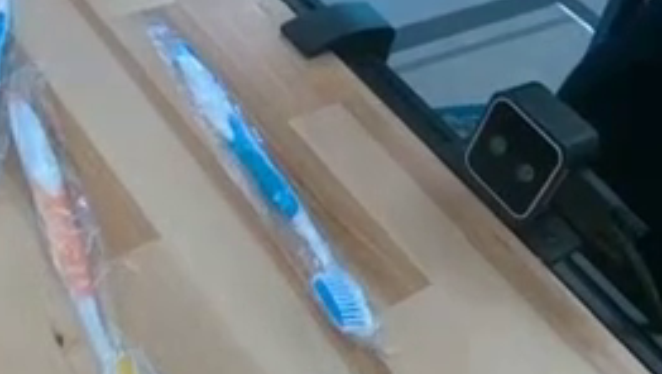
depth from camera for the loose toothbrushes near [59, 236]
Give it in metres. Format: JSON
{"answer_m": 0.322}
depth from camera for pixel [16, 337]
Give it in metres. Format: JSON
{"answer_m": 0.294}
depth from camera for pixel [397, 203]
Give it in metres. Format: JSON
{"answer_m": 0.378}
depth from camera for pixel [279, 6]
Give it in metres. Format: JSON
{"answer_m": 0.466}
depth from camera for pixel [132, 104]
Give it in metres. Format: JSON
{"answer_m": 0.389}
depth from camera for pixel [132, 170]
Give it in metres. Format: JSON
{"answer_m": 0.361}
